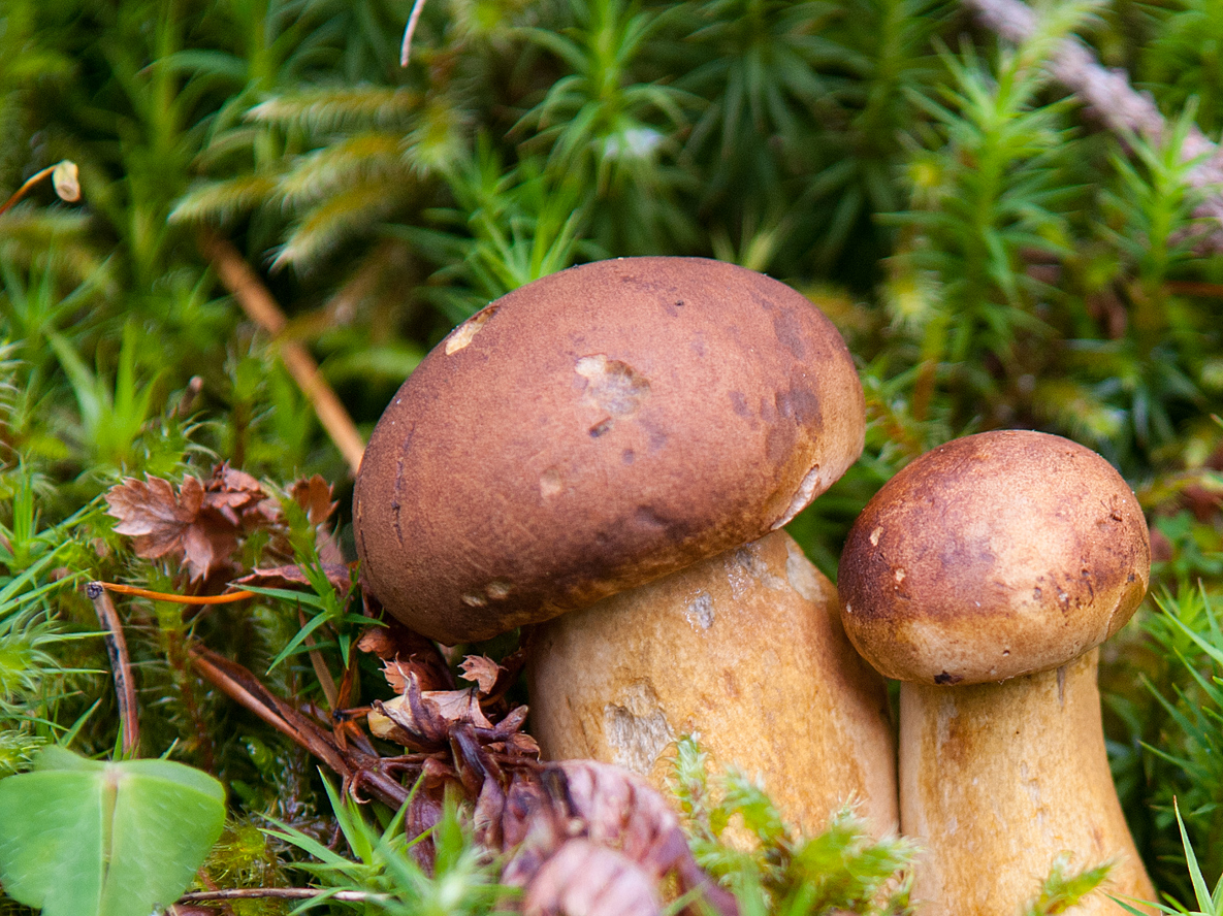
How wide does the orange pine needle @ <173, 595> measure?

1 mm

real length of the orange pine needle @ <173, 595>?

21 mm

37 mm wide hole, the large brown mushroom @ <632, 504> pass or not

Nope

Width of the thin woody stick @ <287, 348> please.

3 mm

What's the range from the camera to the green leaf @ <101, 844>?

132 mm

closer one? the large brown mushroom @ <632, 504> / the thin woody stick @ <287, 348>

The large brown mushroom

Depth estimate for the orange pine needle @ <173, 595>, please.

160 mm

